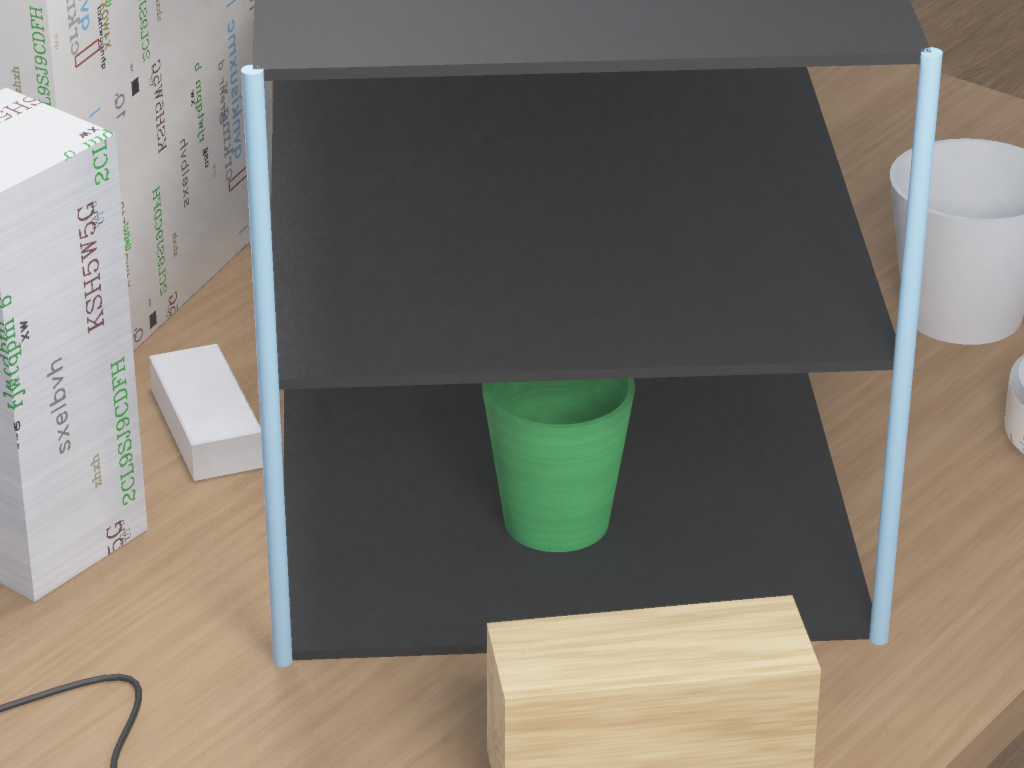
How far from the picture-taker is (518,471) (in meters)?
1.318

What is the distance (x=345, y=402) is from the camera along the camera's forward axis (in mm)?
1450

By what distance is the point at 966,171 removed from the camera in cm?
153.1

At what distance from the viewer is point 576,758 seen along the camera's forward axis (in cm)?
117.3

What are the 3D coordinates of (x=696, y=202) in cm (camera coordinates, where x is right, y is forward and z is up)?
(8.5, 133.0, 8.4)

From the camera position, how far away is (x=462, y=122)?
1.396 m

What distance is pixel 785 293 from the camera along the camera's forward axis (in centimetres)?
126.1

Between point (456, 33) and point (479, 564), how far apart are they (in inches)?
11.43

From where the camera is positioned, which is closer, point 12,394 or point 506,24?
point 506,24

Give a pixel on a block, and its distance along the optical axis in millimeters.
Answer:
(206, 412), 1410 millimeters

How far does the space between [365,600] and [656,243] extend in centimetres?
21.0

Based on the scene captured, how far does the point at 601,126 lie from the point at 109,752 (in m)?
0.391

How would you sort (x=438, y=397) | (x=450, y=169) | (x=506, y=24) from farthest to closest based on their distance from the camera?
1. (x=438, y=397)
2. (x=450, y=169)
3. (x=506, y=24)

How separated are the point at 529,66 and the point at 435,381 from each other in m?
0.151

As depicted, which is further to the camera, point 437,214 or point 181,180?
point 181,180

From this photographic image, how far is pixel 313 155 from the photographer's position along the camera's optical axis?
1.367 meters

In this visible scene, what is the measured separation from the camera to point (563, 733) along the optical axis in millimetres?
1165

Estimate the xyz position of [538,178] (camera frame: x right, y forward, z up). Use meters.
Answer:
(0.012, 1.349, 0.096)
